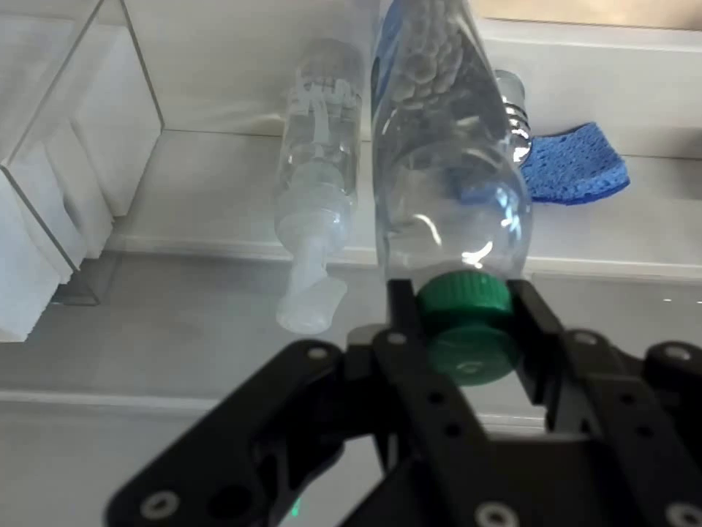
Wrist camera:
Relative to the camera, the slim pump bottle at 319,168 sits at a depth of 305 mm.
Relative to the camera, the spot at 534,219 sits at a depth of 381 mm.
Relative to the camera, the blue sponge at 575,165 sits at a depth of 363 mm.
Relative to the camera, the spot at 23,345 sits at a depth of 315 mm.
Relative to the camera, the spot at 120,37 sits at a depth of 322 mm.
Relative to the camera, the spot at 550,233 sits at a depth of 376 mm.
